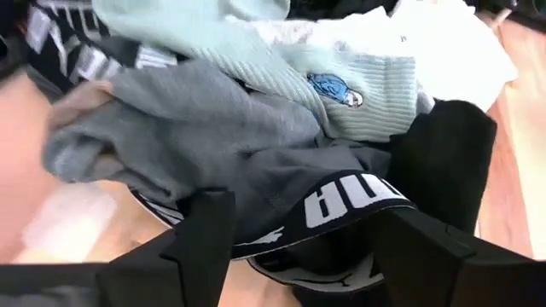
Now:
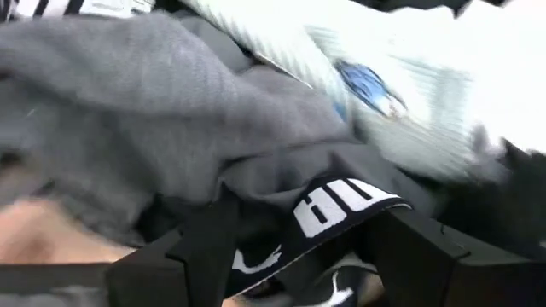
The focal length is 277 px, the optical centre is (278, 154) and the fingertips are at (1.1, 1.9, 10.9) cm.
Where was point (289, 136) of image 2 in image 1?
[289, 134]
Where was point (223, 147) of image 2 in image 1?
[243, 144]
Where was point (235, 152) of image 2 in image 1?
[251, 146]
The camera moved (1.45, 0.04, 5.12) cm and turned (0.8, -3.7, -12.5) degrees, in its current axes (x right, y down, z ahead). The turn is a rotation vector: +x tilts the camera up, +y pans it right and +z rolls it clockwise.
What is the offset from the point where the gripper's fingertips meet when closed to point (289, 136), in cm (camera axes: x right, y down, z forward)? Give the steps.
Match in image 1: (289, 134)
Lens distortion: small
With the camera's turn undone = (289, 134) rotated by (-0.8, 3.7, 12.5) degrees = (311, 143)
Parallax in x = 311 - 289 = 22 px
Pixels from centre = 311 - 278 = 33 px
Depth = (focal length * move right - pixels from centre * move ahead) / parallax = (277 * 1.45 - 33 * 5.12) / 22 = (401.65 - 168.96) / 22 = 232.69 / 22 = 10.6 cm
Right of the camera = (x - centre x) * depth / focal length = (289 - 278) * 10.6 / 277 = 0.4 cm
Down from the camera = (y - centre y) * depth / focal length = (136 - 154) * 10.6 / 277 = -0.7 cm
From the fingertips = (right, down, depth) - fingertips = (0.4, -0.7, 10.6) - (1.1, 1.9, 10.9) = (-0.7, -2.6, -0.3) cm
Between the fingers? no
